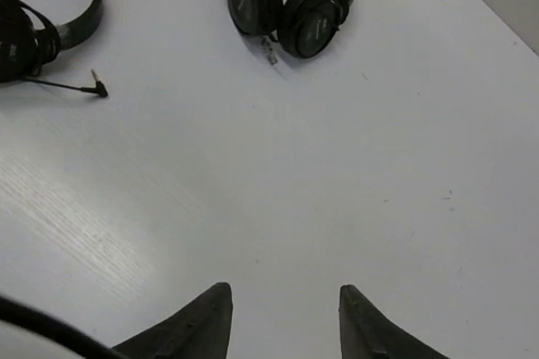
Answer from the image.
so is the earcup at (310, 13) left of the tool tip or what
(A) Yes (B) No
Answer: B
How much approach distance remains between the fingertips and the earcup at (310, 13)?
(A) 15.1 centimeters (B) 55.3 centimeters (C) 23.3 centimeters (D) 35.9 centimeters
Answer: D
